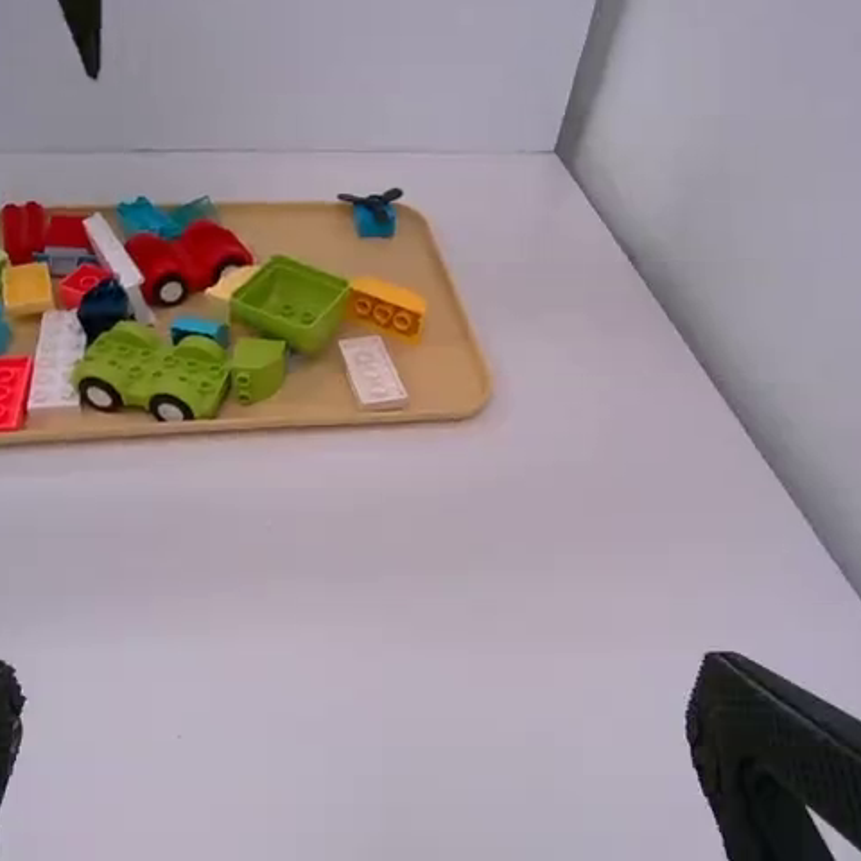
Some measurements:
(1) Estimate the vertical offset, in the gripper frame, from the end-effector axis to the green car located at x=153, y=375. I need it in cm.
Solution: It's 8.8 cm down in the gripper's frame.
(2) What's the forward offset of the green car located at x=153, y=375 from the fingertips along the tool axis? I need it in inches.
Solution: Looks like 13.9 in.
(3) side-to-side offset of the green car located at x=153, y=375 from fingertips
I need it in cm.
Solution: It comes to 13.2 cm left.
